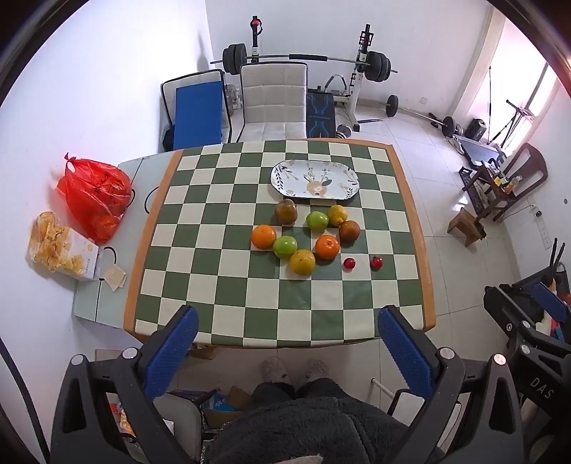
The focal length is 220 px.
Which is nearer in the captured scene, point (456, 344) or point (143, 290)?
point (143, 290)

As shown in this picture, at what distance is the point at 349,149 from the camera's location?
74.9 cm

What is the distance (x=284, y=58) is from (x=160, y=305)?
2201 millimetres

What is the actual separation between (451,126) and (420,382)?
3.10m

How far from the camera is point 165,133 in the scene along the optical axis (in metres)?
1.13

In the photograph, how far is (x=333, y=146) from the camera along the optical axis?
2.472 feet

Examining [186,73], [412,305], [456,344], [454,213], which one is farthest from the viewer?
[454,213]

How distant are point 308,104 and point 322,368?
2111 mm

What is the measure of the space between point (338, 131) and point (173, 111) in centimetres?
141.3

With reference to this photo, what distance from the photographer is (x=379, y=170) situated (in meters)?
0.71

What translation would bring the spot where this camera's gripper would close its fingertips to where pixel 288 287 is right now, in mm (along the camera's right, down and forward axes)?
(5, 76, 402)

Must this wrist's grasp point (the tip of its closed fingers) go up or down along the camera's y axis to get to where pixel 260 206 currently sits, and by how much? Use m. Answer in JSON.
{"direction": "up", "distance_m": 0.140}

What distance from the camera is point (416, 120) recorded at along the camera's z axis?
2.16m

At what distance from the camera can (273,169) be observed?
660 millimetres

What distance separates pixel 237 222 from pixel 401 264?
480mm

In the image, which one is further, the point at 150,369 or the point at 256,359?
the point at 256,359

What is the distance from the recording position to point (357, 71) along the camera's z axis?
5.116 feet

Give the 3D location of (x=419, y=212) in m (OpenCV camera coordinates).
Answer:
(1.053, -0.238, 1.509)

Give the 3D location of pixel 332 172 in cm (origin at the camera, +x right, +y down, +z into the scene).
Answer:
(15.0, -23.0, 68.3)

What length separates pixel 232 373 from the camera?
1.03 metres

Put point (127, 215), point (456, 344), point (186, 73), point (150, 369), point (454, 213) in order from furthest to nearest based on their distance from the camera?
point (454, 213), point (186, 73), point (456, 344), point (127, 215), point (150, 369)

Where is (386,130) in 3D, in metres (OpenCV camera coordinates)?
(1.072, -1.213, 1.968)

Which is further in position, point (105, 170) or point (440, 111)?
point (440, 111)

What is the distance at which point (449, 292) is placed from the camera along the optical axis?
1.23 meters

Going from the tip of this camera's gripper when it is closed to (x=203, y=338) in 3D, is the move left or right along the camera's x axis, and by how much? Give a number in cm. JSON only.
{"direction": "left", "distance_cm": 20.5}

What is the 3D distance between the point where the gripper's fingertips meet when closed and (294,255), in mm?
387

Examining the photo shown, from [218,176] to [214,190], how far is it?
0.06m
